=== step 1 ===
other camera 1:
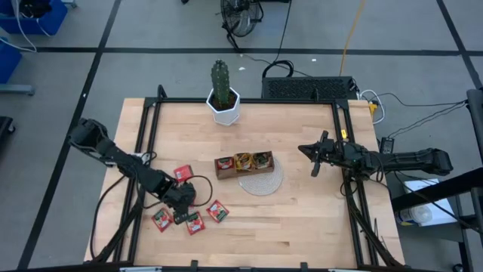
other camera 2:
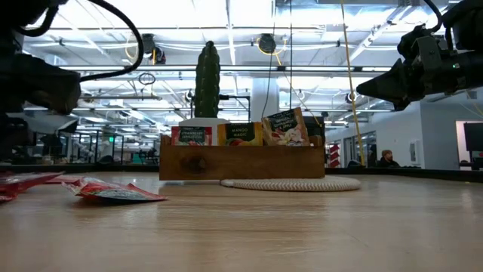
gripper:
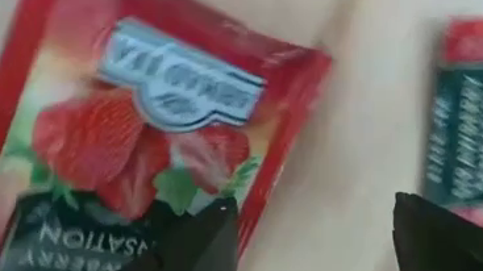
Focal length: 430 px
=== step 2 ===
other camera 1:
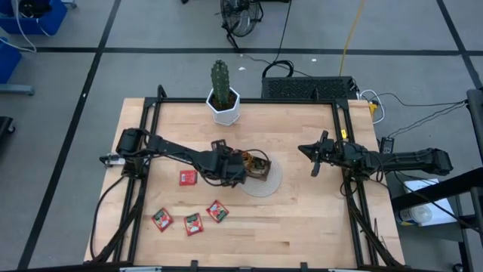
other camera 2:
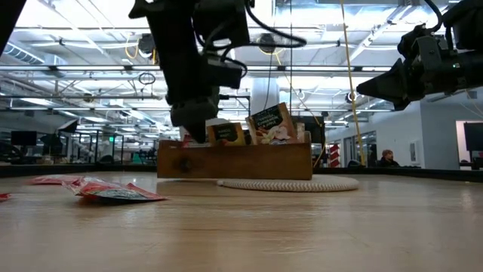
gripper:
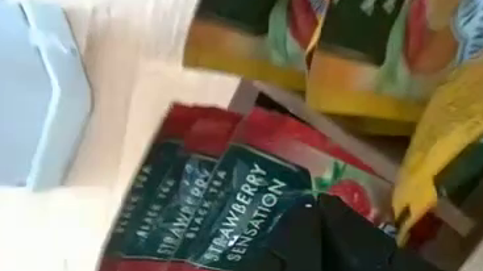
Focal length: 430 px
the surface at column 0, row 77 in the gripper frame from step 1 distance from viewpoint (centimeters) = 8.7
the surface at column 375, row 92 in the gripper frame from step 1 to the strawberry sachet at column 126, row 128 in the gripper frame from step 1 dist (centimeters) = 5.8
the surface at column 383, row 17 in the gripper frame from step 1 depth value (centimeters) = 9.5
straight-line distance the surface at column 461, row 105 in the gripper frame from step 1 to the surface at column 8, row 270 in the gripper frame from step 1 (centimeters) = 11.4
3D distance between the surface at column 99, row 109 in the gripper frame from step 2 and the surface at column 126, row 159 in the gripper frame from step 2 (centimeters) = 3.7
